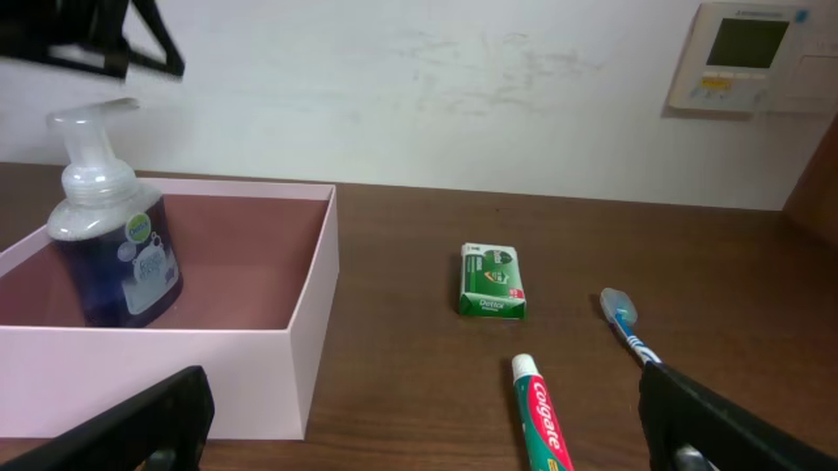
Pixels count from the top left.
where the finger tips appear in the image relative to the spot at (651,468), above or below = above
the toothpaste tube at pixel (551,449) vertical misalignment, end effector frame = 15 centimeters down
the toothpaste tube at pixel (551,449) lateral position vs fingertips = 8 centimeters right
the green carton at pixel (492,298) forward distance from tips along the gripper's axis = 24 centimeters
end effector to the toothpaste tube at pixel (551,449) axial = 10 centimeters
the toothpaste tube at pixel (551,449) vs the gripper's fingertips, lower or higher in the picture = lower
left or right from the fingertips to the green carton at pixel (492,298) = right
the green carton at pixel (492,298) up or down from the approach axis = down
